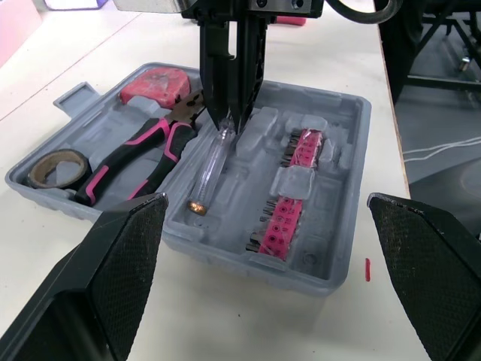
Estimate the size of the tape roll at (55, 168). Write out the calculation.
True size ≈ 4.4 cm
Endpoints: (33, 168), (91, 170)
Size in pixels = √((91 − 33)² + (170 − 168)²) = 58 px
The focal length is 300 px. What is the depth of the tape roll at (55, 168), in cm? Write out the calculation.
Depth = focal length × true size ÷ size in pixels = 300 × 4.4 ÷ 58 = 22.8 cm
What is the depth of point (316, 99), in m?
0.286
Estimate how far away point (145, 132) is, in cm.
24.9
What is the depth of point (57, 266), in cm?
6.1
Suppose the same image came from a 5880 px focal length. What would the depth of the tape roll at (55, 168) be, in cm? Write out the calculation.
Depth = focal length × true size ÷ size in pixels = 5880 × 4.4 ÷ 58 = 446.1 cm
